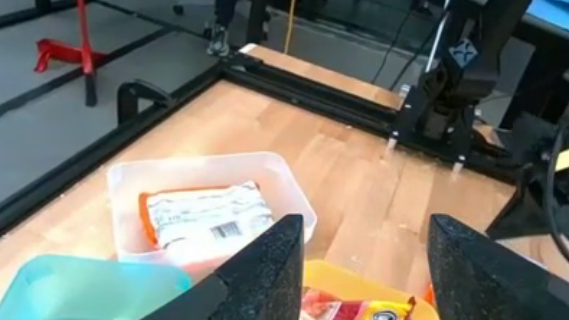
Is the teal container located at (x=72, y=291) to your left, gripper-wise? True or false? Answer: true
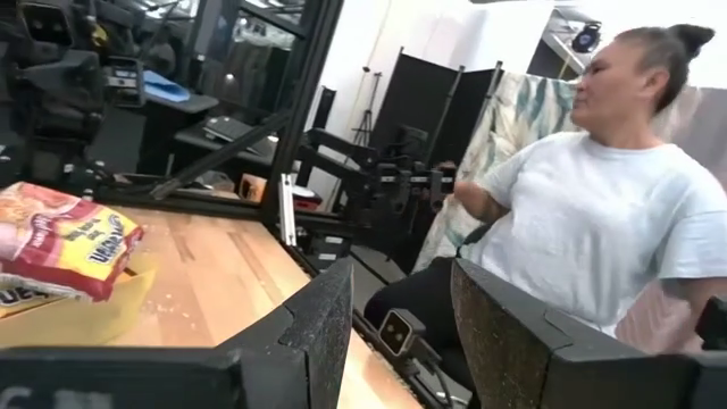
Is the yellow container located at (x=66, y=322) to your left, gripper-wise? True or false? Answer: true
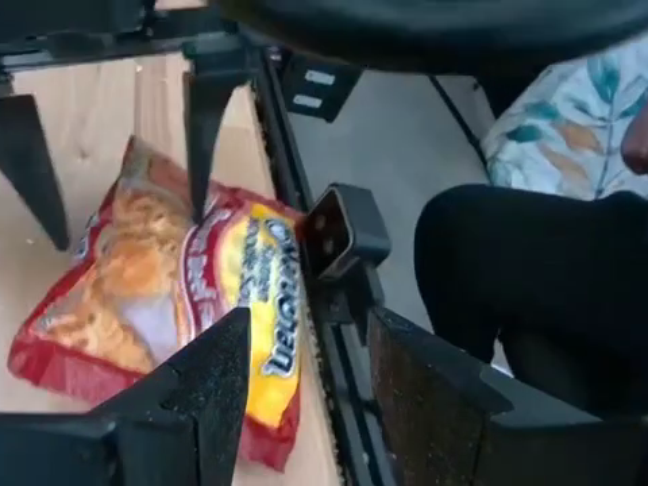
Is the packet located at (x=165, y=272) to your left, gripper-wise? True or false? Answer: true
